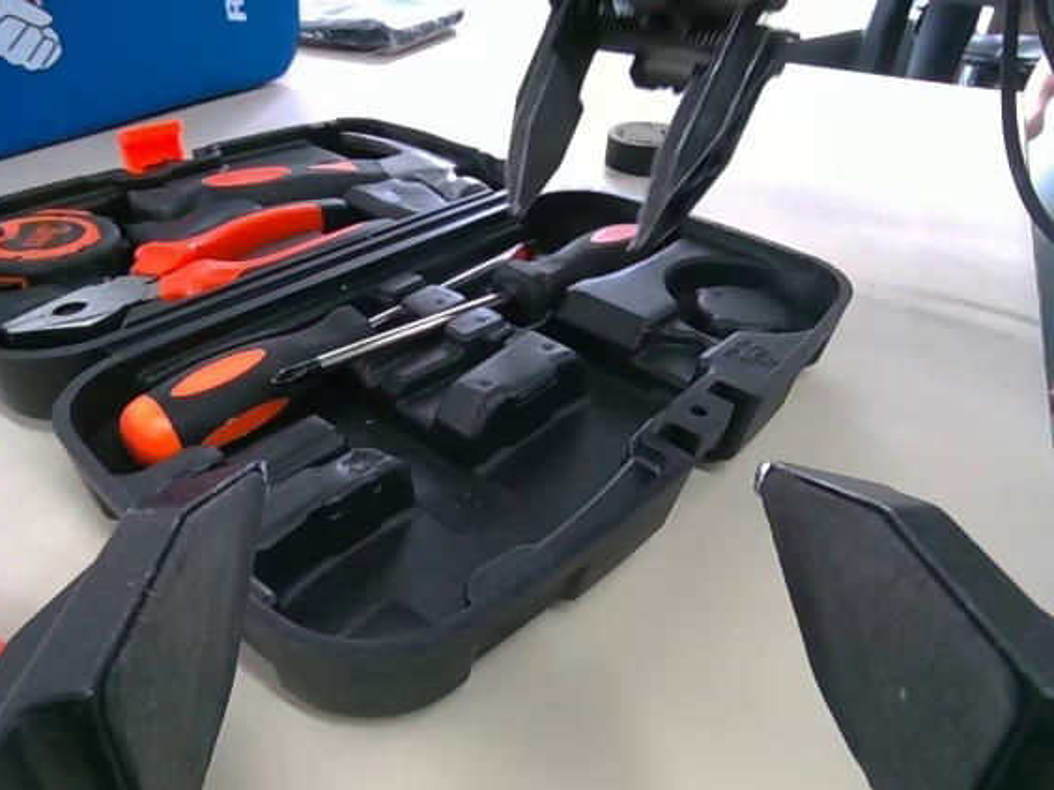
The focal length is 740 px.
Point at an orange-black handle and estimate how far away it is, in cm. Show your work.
Position in the image: (208, 406)
Opposite edges: (125, 446), (370, 330)
Size in pixels = sqrt((370 - 125)^2 + (446 - 330)^2) = 271 px
True size ≈ 8.0 cm
Distance = focal length * true size / size in pixels = 740 * 8.0 / 271 = 21.8 cm
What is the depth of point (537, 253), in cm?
30.9
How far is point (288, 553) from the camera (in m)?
0.168
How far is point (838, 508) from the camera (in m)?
0.084
